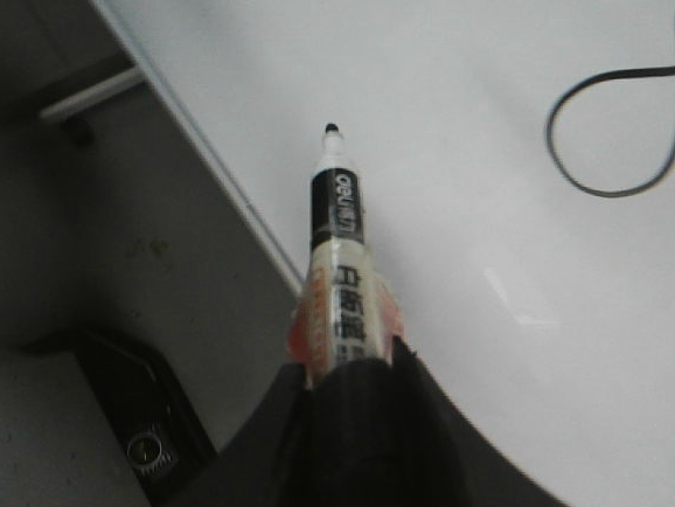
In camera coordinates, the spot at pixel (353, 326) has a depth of 0.128 metres.
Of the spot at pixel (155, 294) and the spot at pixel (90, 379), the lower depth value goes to the spot at pixel (90, 379).
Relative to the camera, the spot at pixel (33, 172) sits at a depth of 1.201 metres.
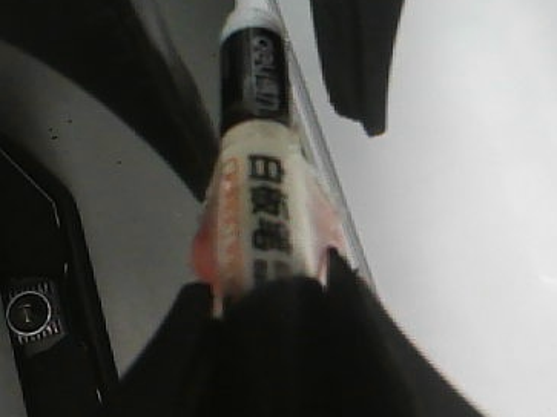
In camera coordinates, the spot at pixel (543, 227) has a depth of 0.353 metres.
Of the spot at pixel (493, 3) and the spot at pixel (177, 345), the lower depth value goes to the spot at pixel (177, 345).
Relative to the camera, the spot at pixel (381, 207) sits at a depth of 0.423 metres.
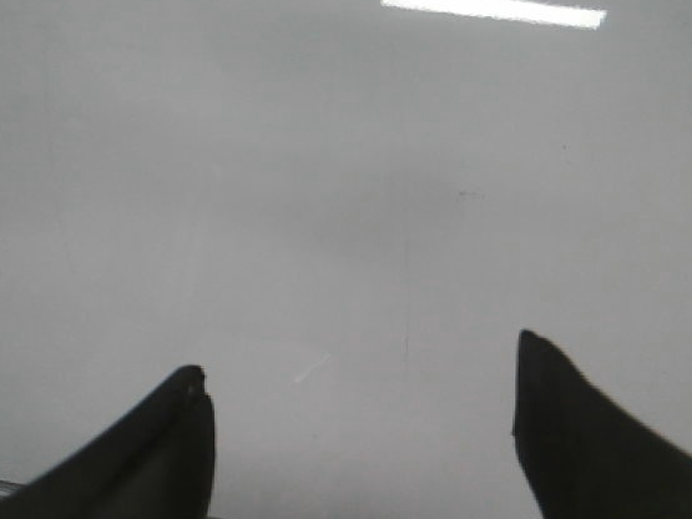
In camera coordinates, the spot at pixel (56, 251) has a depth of 0.371 metres.
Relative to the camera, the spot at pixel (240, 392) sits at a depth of 0.390 metres.
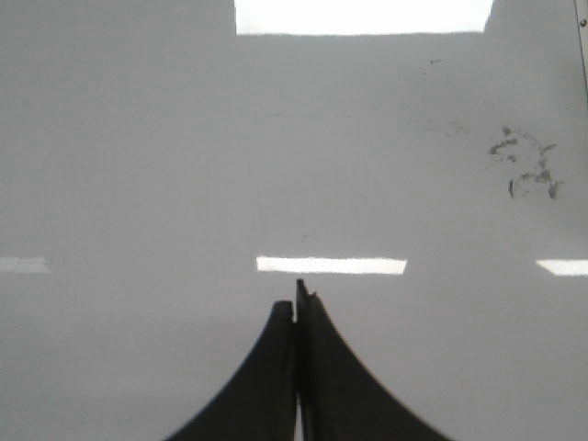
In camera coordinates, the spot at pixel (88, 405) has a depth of 0.326 metres.
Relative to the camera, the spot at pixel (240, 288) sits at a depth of 0.338 metres.
